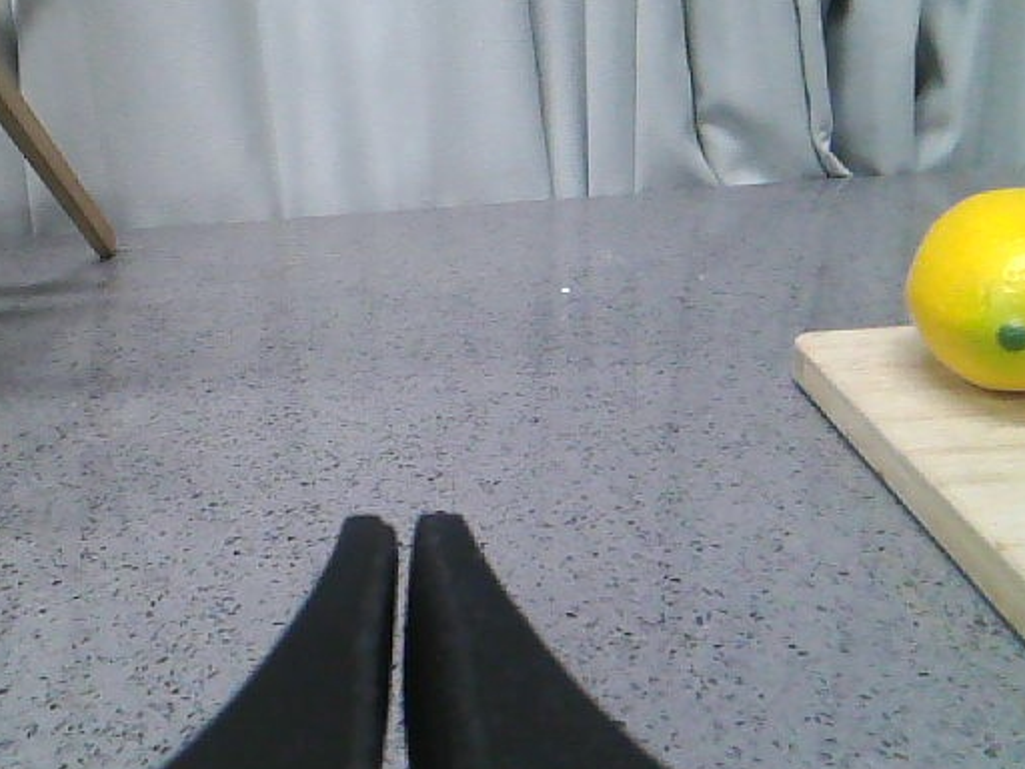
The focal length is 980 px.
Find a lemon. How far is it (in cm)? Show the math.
Location: (983, 289)
Edge pixels: (975, 195), (975, 385)
Apparent size = 385 - 195 = 190 px
True size: about 6.3 cm
Depth = focal length * true size / apparent size = 980 * 6.3 / 190 = 32.5 cm
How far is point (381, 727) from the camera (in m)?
0.09
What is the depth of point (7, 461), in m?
0.38
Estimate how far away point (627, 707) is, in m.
0.23
